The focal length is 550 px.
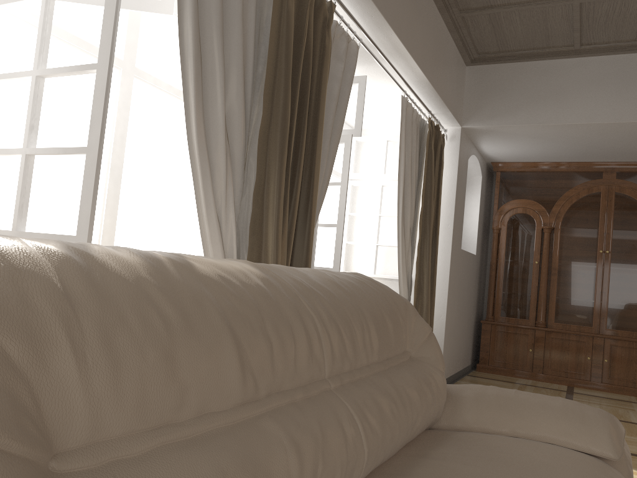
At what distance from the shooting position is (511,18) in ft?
13.4

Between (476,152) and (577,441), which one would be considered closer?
(577,441)

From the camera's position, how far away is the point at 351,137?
11.6ft

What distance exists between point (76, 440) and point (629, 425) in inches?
174

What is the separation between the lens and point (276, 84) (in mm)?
2226

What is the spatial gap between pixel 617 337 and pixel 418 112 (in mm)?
3020

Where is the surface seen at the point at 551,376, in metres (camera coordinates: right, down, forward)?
(2.38, 1.41, 5.63)

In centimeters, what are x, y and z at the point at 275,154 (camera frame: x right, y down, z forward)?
(-17, -33, 218)

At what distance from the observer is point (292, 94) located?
2.33m

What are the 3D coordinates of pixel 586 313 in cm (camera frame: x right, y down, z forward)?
(273, 76, 562)

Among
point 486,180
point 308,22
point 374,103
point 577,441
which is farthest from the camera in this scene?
point 486,180

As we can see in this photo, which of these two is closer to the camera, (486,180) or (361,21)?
(361,21)

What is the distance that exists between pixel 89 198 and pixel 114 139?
41.1 inches

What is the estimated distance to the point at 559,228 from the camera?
5.80 metres

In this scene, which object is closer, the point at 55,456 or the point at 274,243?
the point at 55,456

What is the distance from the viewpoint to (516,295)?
19.4ft

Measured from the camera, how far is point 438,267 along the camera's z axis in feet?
16.0

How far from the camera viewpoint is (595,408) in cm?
170

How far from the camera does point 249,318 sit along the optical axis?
939 millimetres

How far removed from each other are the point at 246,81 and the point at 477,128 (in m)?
3.24

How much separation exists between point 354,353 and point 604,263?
16.9ft

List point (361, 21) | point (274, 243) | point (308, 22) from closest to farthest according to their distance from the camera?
point (274, 243)
point (308, 22)
point (361, 21)

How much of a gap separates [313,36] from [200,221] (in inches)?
43.4
